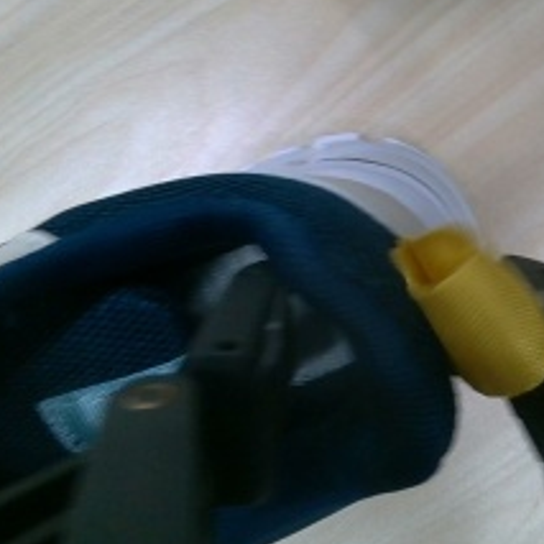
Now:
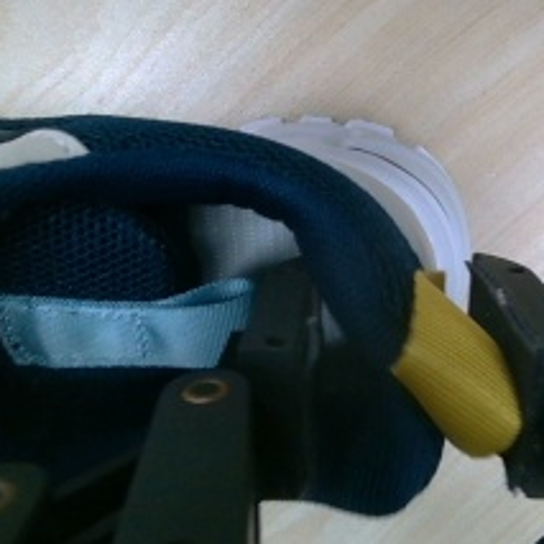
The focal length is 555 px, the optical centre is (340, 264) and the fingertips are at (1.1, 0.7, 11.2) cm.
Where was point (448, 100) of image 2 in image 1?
[520, 223]
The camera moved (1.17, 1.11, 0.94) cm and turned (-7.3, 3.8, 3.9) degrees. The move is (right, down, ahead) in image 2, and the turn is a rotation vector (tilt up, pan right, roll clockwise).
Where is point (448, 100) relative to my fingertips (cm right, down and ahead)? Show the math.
In image 1: (520, 223)
Lens distortion: small
Corrected for the turn = (520, 223) rotated by (7.3, -3.8, -3.9) degrees = (478, 141)
Parallax in y = 141 − 100 = 41 px
Pixels from centre = 141 − 264 = -123 px
Depth = (focal length × move down − pixels from centre × move ahead) ÷ parallax = (555 × 1.11 − (-123) × 0.94) ÷ 41 = (616.05 − (-115.62)) ÷ 41 = 731.67 ÷ 41 = 17.8 cm
Right of the camera = (x − centre x) × depth ÷ focal length = (448 − 340) × 17.8 ÷ 555 = 3.5 cm
Down from the camera = (y − centre y) × depth ÷ focal length = (100 − 264) × 17.8 ÷ 555 = -5.3 cm
From the fingertips = (right, down, depth) − fingertips = (3.5, -5.3, 17.8) − (1.1, 0.7, 11.2) = (2.4, -6.0, 6.6) cm
Would closing now pinch that exact spot? no
